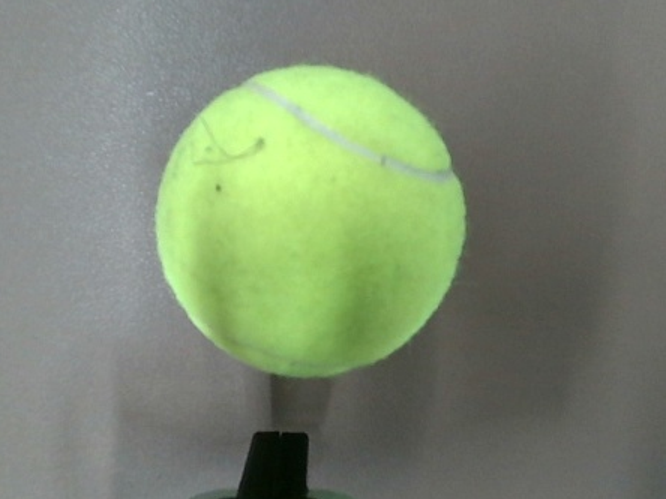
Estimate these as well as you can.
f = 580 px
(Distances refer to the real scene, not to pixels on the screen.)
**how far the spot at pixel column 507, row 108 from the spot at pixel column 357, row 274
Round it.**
Straight line: 7cm.

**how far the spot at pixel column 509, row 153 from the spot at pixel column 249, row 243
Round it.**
Straight line: 8cm.

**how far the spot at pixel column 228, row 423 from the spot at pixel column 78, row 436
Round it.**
Straight line: 4cm.

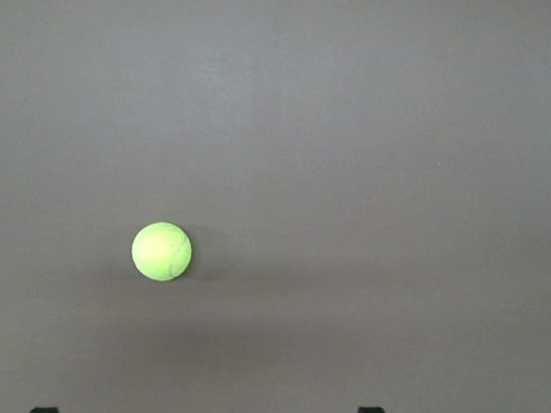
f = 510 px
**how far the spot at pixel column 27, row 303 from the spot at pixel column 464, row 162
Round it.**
Straight line: 54cm.

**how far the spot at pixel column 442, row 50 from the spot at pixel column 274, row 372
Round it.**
Straight line: 43cm.

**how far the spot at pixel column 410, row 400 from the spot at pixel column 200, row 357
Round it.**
Straight line: 27cm.

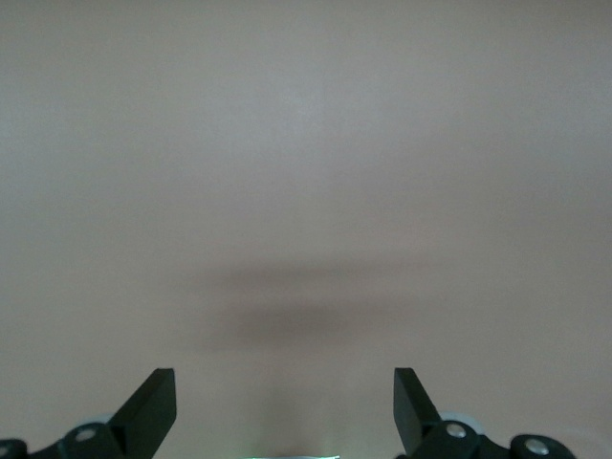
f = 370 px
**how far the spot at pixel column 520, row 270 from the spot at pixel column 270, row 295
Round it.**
Straight line: 43cm.

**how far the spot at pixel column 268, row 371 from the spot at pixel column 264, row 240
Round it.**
Straight line: 24cm.

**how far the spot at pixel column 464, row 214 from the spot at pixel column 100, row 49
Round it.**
Straight line: 63cm.

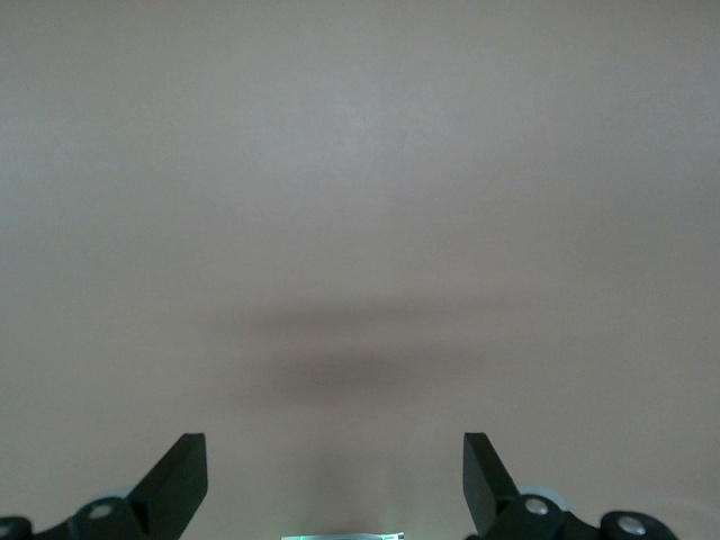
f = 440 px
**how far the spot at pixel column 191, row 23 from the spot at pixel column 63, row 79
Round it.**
Straight line: 18cm.

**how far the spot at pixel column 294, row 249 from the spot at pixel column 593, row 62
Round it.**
Straight line: 46cm.

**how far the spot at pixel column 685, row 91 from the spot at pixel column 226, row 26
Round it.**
Straight line: 60cm.

